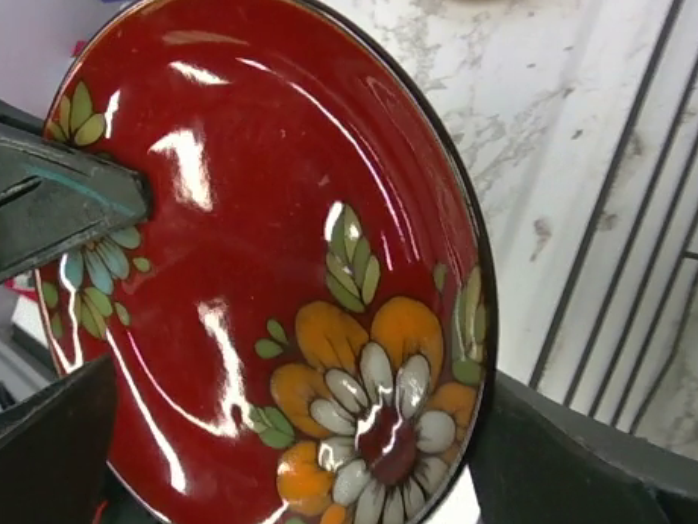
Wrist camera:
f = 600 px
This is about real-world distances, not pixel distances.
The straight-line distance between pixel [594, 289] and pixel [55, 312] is 28.6 centimeters.
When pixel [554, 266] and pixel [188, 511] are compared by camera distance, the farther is pixel [554, 266].
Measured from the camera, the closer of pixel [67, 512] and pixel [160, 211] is pixel [67, 512].
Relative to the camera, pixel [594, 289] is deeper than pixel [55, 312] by 14.9 centimeters.
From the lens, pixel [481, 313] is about 12.2 centimeters away.
